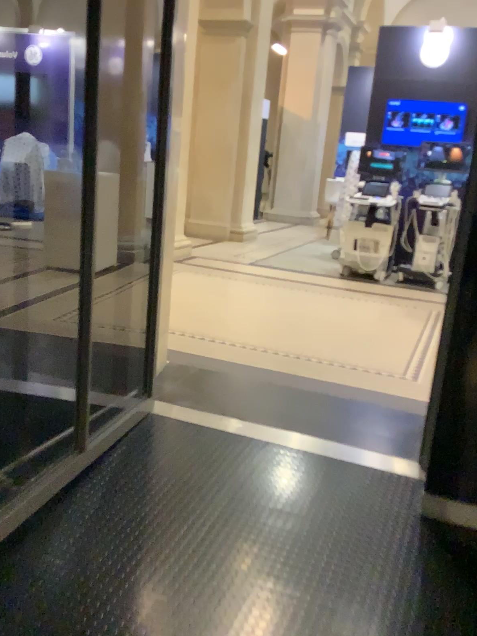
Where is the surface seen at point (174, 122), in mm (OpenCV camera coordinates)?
(-314, -965, 3141)

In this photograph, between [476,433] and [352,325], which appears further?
[352,325]

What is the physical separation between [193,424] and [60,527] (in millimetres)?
970

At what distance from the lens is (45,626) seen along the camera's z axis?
1848mm

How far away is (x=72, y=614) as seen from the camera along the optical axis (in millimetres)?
1898

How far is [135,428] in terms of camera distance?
3011mm

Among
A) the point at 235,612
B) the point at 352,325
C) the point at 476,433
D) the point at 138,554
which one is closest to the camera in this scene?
the point at 235,612

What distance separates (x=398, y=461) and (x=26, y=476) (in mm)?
1606

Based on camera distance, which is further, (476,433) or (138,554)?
(476,433)

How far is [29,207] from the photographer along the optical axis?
189cm

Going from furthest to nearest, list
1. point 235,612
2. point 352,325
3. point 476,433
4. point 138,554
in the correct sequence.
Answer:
point 352,325 → point 476,433 → point 138,554 → point 235,612

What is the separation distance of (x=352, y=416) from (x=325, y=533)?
1.10 metres

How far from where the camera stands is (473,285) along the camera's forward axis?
7.68 ft

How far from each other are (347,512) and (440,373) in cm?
67

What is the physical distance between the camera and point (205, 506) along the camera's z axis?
247 centimetres

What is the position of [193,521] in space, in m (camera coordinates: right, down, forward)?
(-0.17, 0.75, 2.37)

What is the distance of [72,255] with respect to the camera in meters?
2.45

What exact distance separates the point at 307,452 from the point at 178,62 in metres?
1.88

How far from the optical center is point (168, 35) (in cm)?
284

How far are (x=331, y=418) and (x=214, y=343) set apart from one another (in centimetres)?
135

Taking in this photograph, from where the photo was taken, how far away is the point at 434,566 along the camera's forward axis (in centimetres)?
222

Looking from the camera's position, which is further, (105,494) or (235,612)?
(105,494)

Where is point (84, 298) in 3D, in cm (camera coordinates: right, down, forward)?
(-59, -8, 246)
